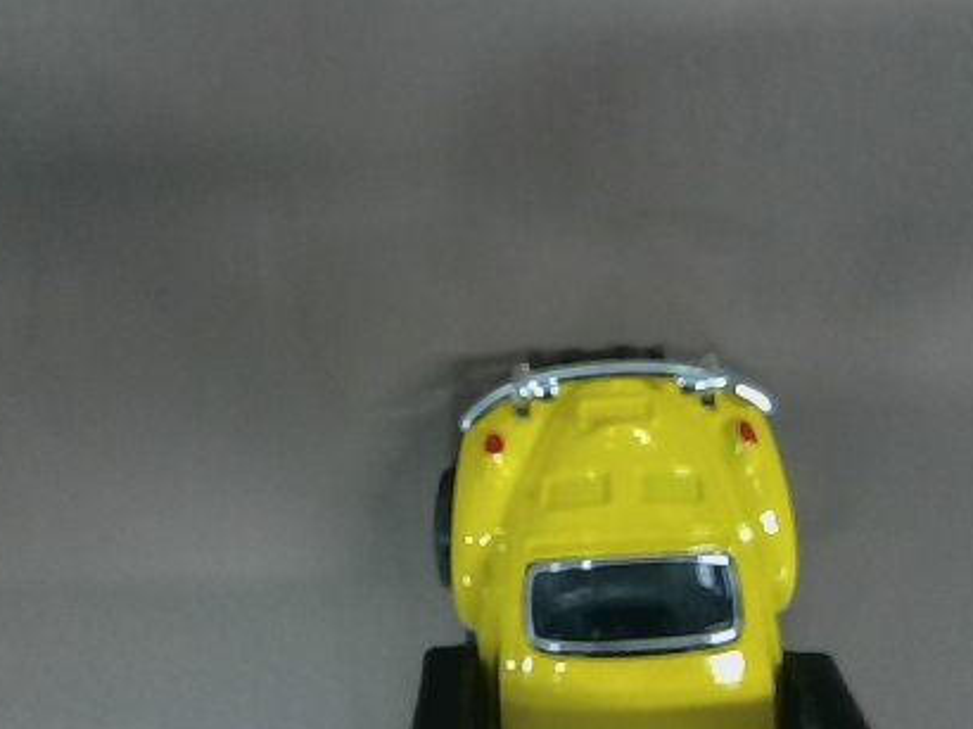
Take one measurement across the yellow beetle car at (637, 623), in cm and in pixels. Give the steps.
True span ≈ 3.9 cm
Endpoints: (466, 623), (777, 623)
Span in the image = 777 - 466 = 311 px
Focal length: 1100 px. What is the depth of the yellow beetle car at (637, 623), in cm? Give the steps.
Depth = focal length × true span / span in the image = 1100 × 3.9 / 311 = 13.8 cm
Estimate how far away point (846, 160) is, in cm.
14.5
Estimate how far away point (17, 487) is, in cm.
16.2
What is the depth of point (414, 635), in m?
0.170
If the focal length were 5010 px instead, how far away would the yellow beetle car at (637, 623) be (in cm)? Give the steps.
Depth = focal length × true span / span in the image = 5010 × 3.9 / 311 = 62.8 cm
